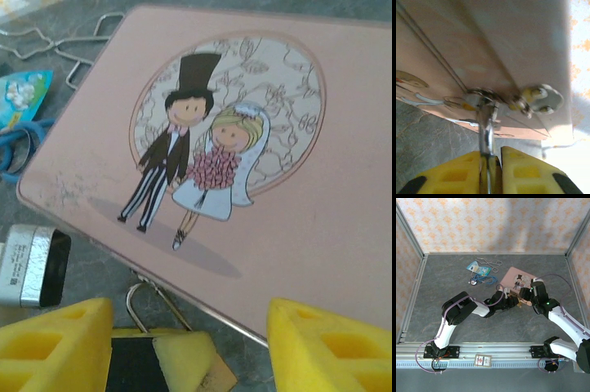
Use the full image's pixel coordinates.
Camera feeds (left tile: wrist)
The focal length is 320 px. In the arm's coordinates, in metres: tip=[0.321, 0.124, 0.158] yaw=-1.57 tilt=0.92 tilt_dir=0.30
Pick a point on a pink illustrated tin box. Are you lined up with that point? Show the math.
Pink illustrated tin box: at (309, 204)
Spot straight below the gripper: (237, 319)
Error right in the picture ≈ 0.038 m
Error up in the picture ≈ 0.050 m
Picture right, in the arm's axes = (cos(yaw), sin(yaw)) = (cos(-1.57), sin(-1.57)) = (0.001, -1.000)
Picture up, in the arm's axes = (-sin(yaw), cos(yaw)) = (1.000, 0.001)
Move = error right × picture right + error up × picture up = 0.038 × (0.001, -1.000) + 0.050 × (1.000, 0.001) = (0.050, -0.038) m
Goal = tip + move = (0.321, 0.124) + (0.050, -0.038) = (0.371, 0.086) m
Length of the move = √(0.050² + (-0.038)²) = 0.063 m
Lined up (within 0.02 m)? 0.063 ≥ 0.02, so no
